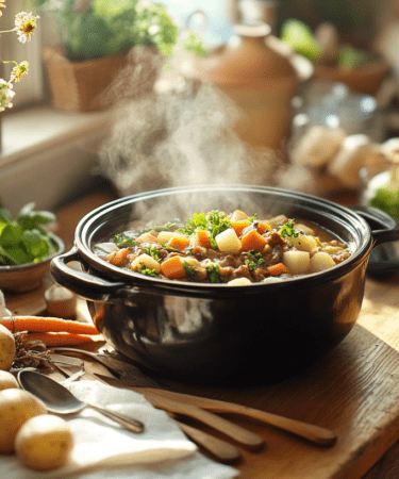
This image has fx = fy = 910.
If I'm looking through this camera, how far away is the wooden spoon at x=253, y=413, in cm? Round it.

67 cm

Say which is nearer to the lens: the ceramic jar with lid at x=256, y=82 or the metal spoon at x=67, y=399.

The metal spoon

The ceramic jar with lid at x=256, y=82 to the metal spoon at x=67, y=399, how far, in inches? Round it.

23 in

